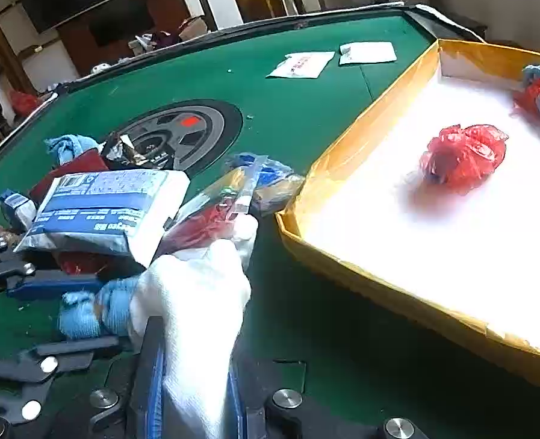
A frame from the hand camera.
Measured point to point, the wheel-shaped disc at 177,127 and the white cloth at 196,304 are 35.3 cm apart.
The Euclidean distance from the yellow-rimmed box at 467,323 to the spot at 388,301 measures 4.2 cm.
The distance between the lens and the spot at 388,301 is 16.2 cm.
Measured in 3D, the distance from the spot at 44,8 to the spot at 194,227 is 279.0 cm.
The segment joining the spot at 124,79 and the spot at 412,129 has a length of 61.0 cm.
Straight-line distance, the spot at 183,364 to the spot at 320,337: 11.4 cm.
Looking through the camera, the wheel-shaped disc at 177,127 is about 42.4 cm away.
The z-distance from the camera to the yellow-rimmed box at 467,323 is 12.8 cm.
